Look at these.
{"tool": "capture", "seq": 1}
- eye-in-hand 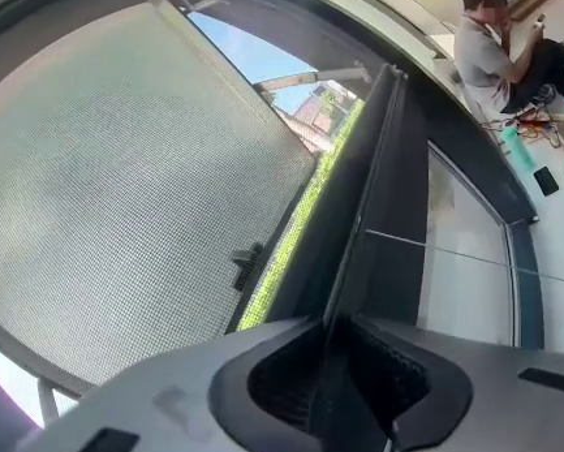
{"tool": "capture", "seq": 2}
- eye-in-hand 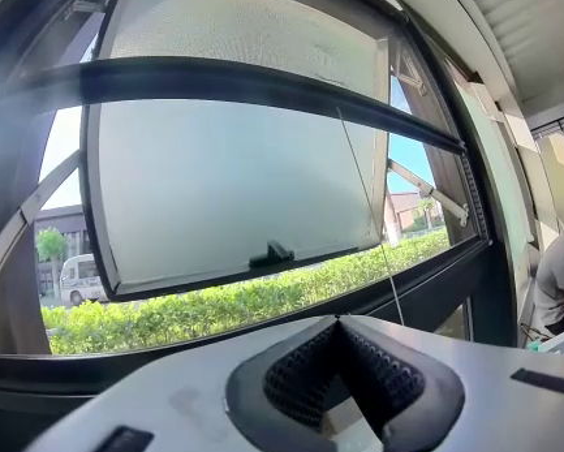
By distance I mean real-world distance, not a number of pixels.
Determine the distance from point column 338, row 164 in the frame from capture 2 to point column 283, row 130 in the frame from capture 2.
190mm.
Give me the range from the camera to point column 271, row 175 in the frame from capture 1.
549mm.
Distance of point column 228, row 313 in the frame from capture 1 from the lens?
428mm.
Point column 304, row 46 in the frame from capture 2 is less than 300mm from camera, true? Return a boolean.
False
